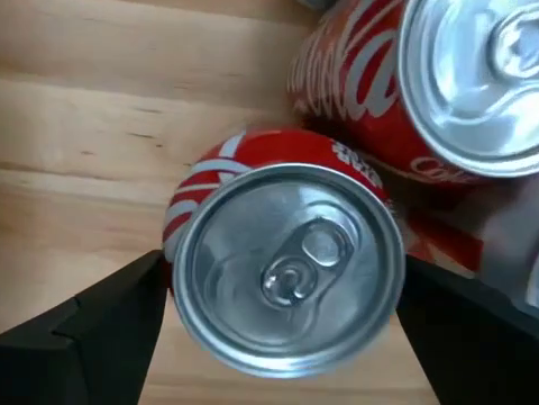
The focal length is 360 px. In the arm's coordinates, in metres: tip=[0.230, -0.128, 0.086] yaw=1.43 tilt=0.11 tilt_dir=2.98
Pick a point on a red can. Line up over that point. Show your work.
Red can: at (282, 264)
Going straight down, the gripper lands at: (288, 264)
Error right in the picture ≈ -0.003 m
Error up in the picture ≈ 0.010 m
Picture right, in the arm's axes = (cos(yaw), sin(yaw)) = (cos(1.43), sin(1.43)) = (0.140, 0.990)
Picture up, in the arm's axes = (-sin(yaw), cos(yaw)) = (-0.990, 0.140)
Move = error right · picture right + error up · picture up = -0.003 · (0.140, 0.990) + 0.010 · (-0.990, 0.140) = (-0.010, -0.002) m
New position = tip + move = (0.230, -0.128) + (-0.010, -0.002) = (0.220, -0.130) m
Distance to move = √((-0.010)² + (-0.002)²) = 0.010 m
Already lined up (within 0.02 m)? 0.010 < 0.02, so yes
